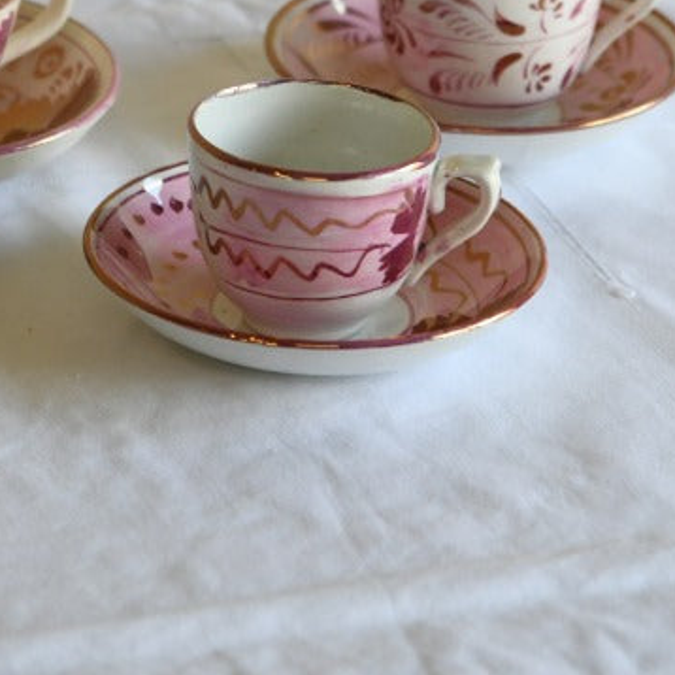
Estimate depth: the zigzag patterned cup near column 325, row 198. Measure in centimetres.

92.3 cm

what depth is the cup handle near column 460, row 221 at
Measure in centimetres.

97.0 cm

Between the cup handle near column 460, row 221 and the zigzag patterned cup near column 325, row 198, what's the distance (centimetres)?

6.3 cm

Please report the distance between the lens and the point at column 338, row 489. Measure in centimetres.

90.5 cm

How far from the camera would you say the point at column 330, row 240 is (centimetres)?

92.7 cm

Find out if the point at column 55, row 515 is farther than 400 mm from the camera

yes

